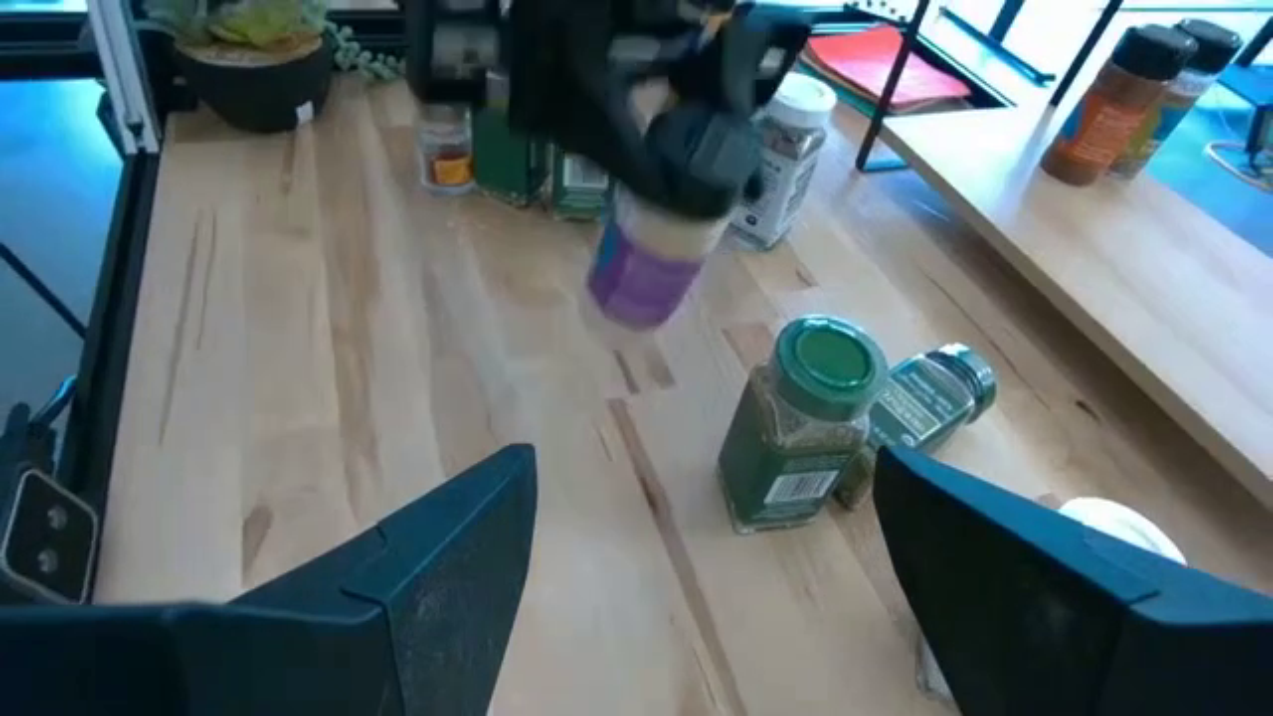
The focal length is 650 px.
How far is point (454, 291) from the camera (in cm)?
39.4
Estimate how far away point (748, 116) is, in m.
0.268
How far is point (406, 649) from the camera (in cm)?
6.2
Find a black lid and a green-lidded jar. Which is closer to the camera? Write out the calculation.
Black lid: at (1156, 48), depth ≈ 42.4 cm
Green-lidded jar: at (802, 420), depth ≈ 24.9 cm
Comparison: 24.9 < 42.4
Answer: green-lidded jar
